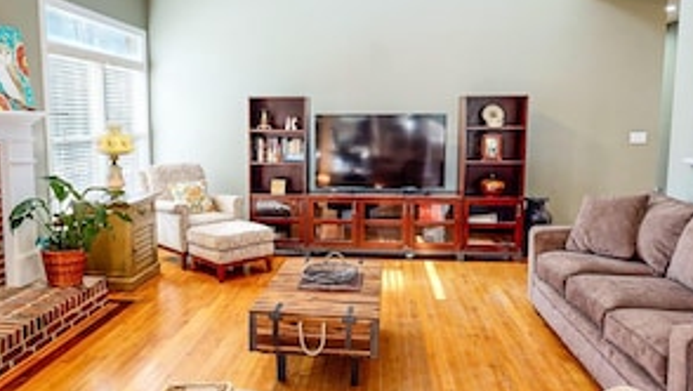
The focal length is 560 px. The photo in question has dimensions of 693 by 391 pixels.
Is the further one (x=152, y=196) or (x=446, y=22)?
(x=446, y=22)

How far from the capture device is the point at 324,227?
18.0 ft

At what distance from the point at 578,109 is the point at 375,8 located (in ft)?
7.46

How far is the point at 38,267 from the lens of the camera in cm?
383

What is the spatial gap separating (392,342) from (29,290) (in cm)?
235

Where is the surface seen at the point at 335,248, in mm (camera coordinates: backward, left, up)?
(-5438, 134, -506)

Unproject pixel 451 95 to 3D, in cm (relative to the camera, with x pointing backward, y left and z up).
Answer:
(-567, -103, 103)

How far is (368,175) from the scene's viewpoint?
17.8 ft

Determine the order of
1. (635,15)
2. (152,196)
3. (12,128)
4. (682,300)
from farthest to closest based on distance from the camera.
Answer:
(635,15), (152,196), (12,128), (682,300)

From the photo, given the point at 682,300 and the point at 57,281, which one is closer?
the point at 682,300

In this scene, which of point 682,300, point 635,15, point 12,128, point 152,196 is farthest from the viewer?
point 635,15

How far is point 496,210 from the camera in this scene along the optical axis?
5.44m

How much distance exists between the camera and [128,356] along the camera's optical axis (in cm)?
318

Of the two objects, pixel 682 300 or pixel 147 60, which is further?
pixel 147 60

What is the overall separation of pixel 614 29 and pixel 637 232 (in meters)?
2.74

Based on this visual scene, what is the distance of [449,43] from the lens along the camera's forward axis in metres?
5.62

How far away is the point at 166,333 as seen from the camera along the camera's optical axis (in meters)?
3.52

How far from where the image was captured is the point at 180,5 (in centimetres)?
573

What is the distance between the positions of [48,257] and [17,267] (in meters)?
0.22

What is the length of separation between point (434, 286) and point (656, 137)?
9.77ft

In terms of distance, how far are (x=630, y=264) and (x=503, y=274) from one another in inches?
57.9

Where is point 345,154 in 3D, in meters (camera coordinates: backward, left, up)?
(-5.42, 0.04, 0.41)

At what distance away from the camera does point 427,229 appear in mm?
5450
